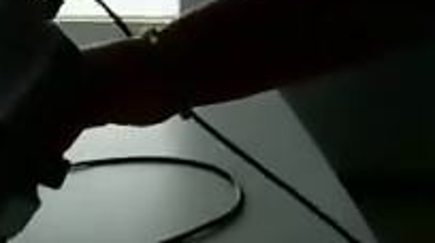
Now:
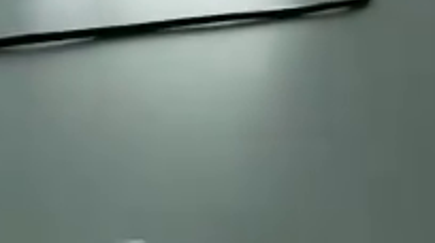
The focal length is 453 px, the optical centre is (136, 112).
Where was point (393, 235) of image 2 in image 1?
out of view
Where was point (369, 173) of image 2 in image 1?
out of view
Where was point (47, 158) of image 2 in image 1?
out of view
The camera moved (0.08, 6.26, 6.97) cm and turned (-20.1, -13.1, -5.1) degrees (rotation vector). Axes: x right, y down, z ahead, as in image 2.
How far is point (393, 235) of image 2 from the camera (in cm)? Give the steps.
Same point in image 1: out of view, so can't triangulate
Depth by eye ≈ 15.1 cm
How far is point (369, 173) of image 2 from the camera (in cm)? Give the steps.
Same point in image 1: out of view, so can't triangulate
Depth by eye ≈ 18.1 cm
